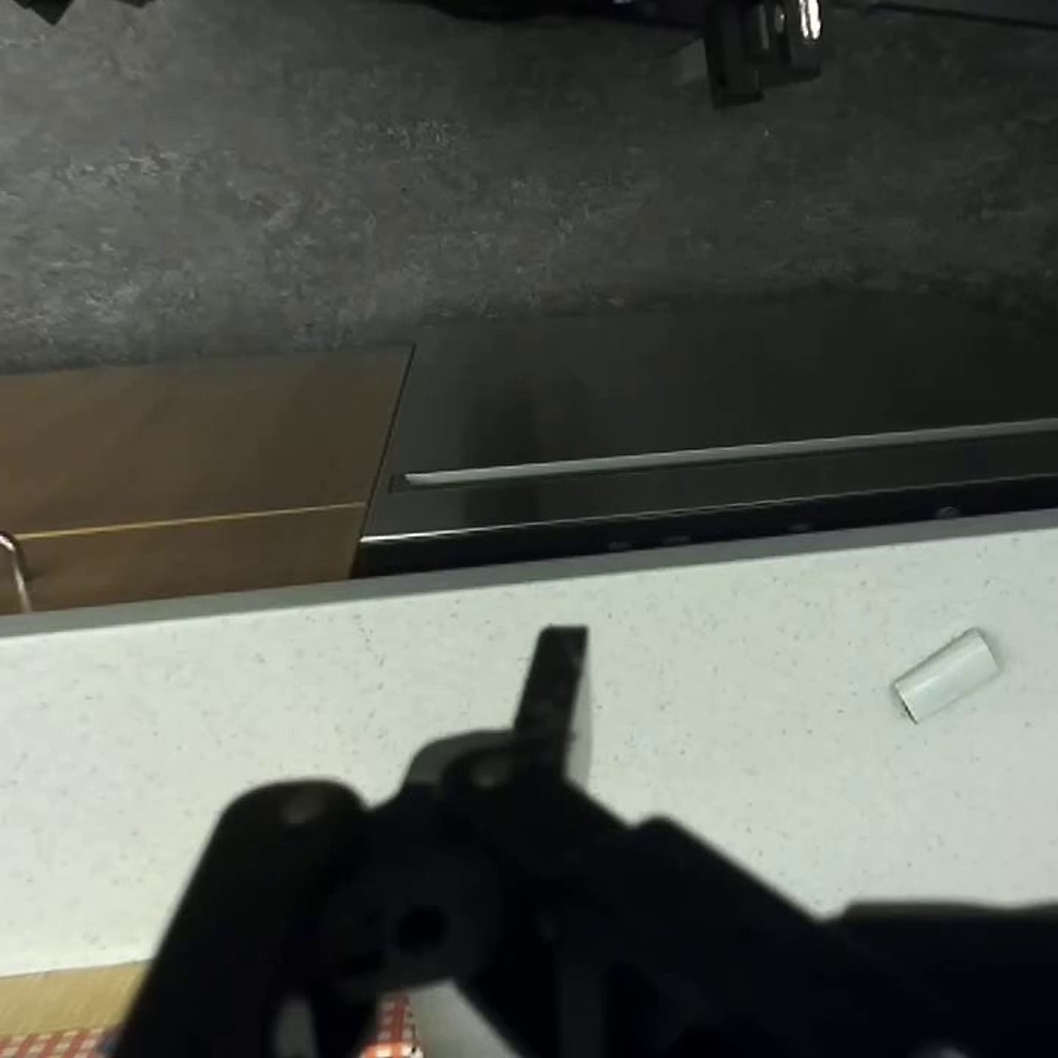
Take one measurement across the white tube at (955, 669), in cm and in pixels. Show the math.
Physical size ≈ 5.2 cm
Endpoints: (904, 703), (989, 648)
Apparent size = √((989 - 904)² + (703 - 648)²) = 101 px
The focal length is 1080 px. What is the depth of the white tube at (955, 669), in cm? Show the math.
Depth = focal length · physical size / apparent size = 1080 · 5.2 / 101 = 55.6 cm
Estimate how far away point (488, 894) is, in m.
0.11
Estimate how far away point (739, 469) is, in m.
0.63
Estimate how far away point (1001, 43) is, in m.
1.29
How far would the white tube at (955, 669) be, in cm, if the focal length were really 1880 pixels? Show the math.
Depth = focal length · physical size / apparent size = 1880 · 5.2 / 101 = 96.8 cm
